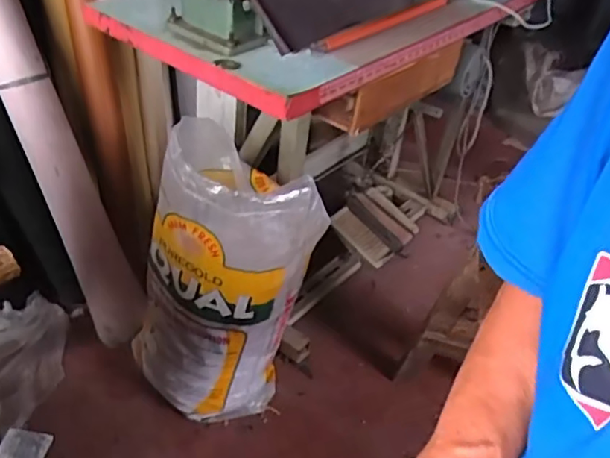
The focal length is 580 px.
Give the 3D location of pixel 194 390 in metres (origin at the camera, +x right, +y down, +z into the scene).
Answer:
(-0.232, 0.337, 1.215)

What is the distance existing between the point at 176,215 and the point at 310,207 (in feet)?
0.727

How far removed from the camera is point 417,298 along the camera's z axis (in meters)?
1.705

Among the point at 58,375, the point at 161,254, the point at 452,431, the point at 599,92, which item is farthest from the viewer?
the point at 58,375

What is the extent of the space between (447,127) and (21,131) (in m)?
1.286

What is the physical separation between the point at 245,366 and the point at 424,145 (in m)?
1.226

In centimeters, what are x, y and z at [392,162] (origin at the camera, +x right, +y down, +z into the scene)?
(31.4, -23.9, 210.4)

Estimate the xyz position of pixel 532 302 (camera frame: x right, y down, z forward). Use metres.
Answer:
(0.156, 0.050, 0.407)

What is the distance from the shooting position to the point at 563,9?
7.700 feet

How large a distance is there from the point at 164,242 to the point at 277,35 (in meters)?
0.450

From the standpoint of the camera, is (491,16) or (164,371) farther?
(491,16)

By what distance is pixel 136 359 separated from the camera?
4.549ft

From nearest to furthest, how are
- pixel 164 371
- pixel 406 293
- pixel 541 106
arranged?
pixel 164 371, pixel 406 293, pixel 541 106

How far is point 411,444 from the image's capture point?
4.244ft

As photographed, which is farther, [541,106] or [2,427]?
[541,106]

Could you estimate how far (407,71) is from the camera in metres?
1.122

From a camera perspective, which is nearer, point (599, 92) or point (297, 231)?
point (599, 92)

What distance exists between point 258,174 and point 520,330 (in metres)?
0.858

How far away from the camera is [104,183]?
1.613 m

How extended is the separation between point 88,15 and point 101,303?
0.668 meters

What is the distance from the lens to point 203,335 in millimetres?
1092

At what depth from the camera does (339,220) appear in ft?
5.700

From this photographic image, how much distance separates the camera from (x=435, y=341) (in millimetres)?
1317
